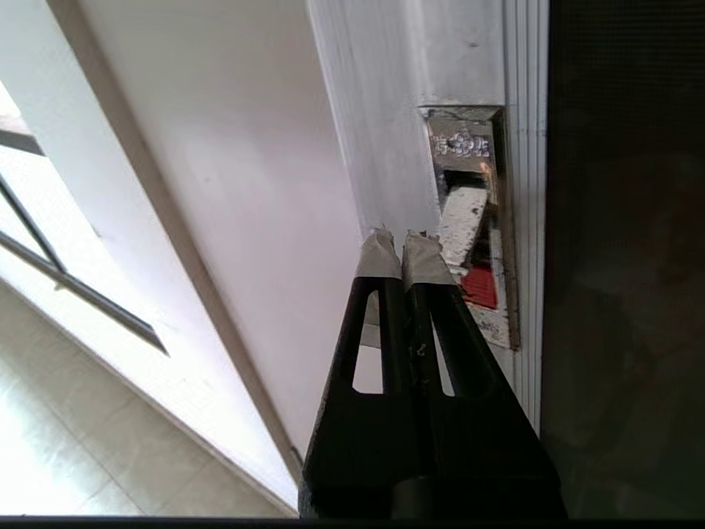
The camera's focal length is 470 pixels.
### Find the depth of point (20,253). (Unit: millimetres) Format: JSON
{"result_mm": 2157}

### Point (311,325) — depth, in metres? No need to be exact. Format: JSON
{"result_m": 0.72}

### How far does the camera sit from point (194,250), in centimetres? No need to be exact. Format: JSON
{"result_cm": 81}

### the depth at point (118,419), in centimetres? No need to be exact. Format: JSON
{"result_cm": 202}

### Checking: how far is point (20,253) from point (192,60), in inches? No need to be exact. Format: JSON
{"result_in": 84}

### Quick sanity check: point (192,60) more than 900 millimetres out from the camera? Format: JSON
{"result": false}

